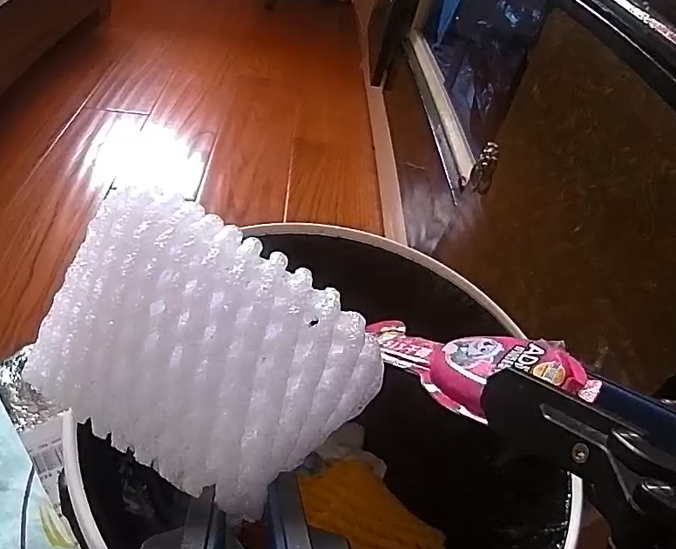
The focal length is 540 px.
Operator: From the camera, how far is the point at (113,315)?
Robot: 4.1 inches
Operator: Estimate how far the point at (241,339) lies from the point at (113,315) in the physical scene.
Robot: 1.1 inches
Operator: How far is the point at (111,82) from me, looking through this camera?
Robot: 48.1 inches
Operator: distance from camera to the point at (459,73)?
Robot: 31.0 inches
